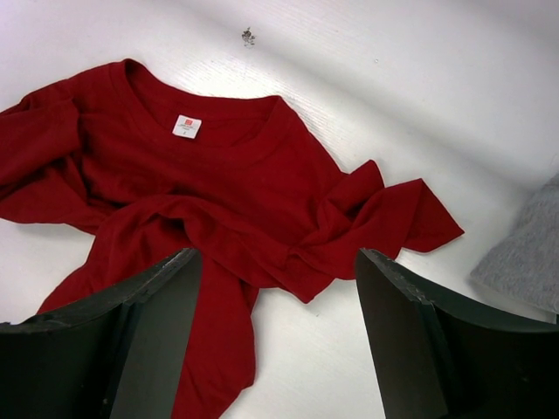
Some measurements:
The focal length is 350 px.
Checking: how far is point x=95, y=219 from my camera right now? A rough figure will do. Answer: About 13 inches.
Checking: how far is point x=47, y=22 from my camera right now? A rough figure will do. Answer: About 16 inches.
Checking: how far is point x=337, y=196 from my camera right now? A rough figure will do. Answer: About 13 inches.
